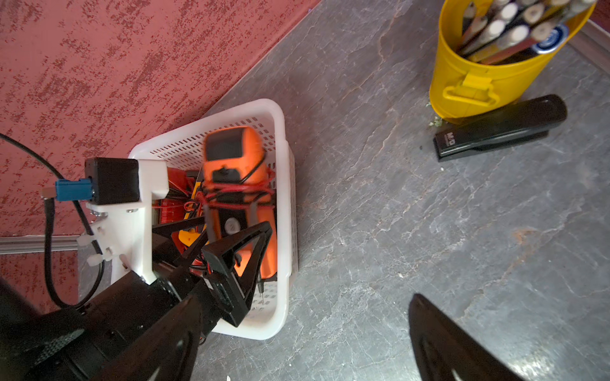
the leads seen at (x=237, y=189) observed depth: 23.9 centimeters.
estimated depth of the basket seen at (x=280, y=131): 25.6 centimeters.
measured distance the leads seen at (x=237, y=189) to the orange multimeter seen at (x=236, y=164): 2.6 centimeters.
the orange multimeter seen at (x=236, y=164) depth estimate: 24.1 centimeters.
viewer distance to pixel (x=325, y=47): 37.2 centimeters.
pixel (x=220, y=226) or pixel (x=116, y=276) in front: Pixel (x=220, y=226).
which farther pixel (x=124, y=129) or pixel (x=446, y=163): Pixel (x=124, y=129).
pixel (x=547, y=241) distance to camera: 21.7 centimeters.
